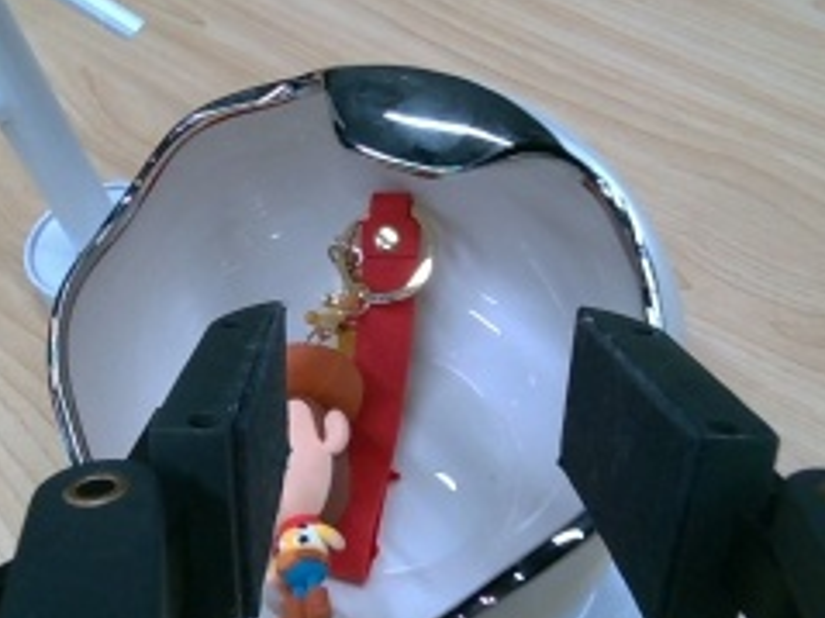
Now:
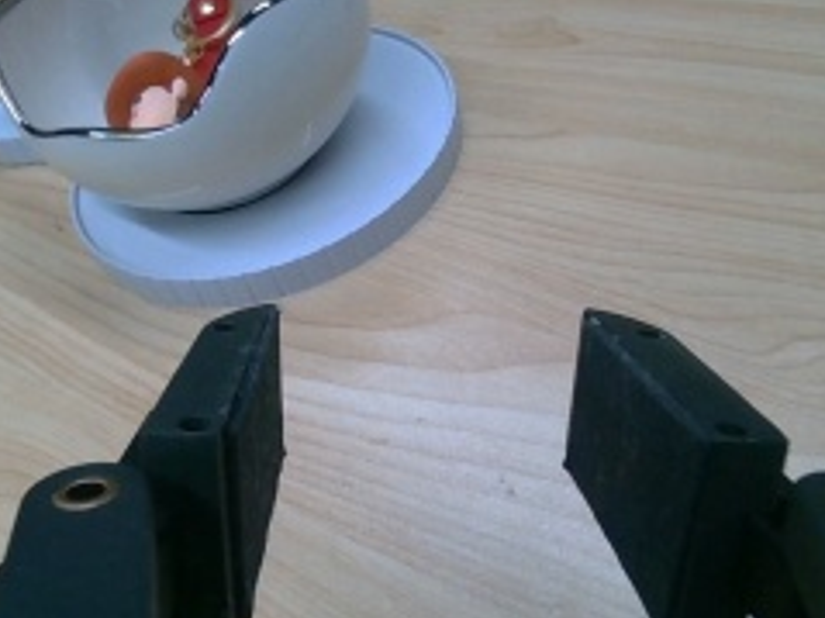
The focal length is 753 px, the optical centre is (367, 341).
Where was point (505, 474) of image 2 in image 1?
out of view
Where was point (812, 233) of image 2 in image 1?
out of view
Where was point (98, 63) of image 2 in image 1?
[215, 300]
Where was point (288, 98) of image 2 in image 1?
[533, 613]
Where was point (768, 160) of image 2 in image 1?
out of view
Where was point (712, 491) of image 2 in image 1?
on the gripper
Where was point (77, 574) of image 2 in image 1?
on the gripper
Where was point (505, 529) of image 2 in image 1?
out of view
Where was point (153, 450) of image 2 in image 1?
on the gripper
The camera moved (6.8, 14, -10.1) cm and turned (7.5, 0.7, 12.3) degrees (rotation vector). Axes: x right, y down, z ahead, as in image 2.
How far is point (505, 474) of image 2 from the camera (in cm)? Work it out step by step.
Same point in image 1: out of view, so can't triangulate
Estimated depth ≈ 21.0 cm
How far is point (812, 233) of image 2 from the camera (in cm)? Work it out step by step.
Same point in image 1: out of view, so can't triangulate
Estimated depth ≈ 23.7 cm
